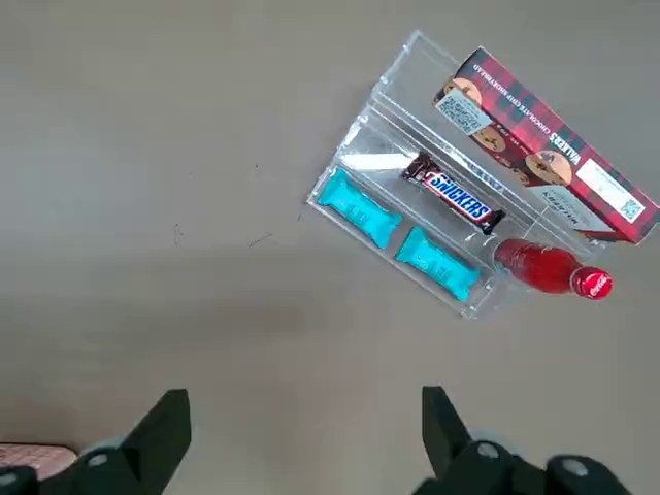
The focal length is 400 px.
Operator: Estimate the distance from the camera to the red box at (547, 143). [mm] Format: JSON
Robot: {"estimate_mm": 369}
Operator: Between the spot at (239, 85) and the snack bar at (453, 201), what's closest to the camera? Format: JSON
Robot: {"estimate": "snack bar at (453, 201)"}
Operator: distance from camera to the spot at (345, 335)? [mm] Format: JSON
Robot: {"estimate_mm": 637}
Operator: What is the direct line distance between the snack bar at (453, 201) and the red box at (547, 143)? [mm] Format: JSON
Robot: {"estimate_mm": 156}
Operator: Given the spot at (518, 243) and the spot at (44, 114), return the one closer to the camera. Format: JSON
Robot: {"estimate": "spot at (518, 243)"}
Operator: Let me know the depth of the spot at (8, 282). [mm] Format: JSON
Robot: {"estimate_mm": 633}
Operator: How far apart are the spot at (84, 176) and the spot at (295, 101) in real space, point to point? [mm] Format: JSON
Robot: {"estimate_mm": 346}
Operator: Give the 3D distance separating the spot at (239, 85) and the spot at (8, 282). [mm] Format: JSON
Robot: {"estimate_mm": 483}
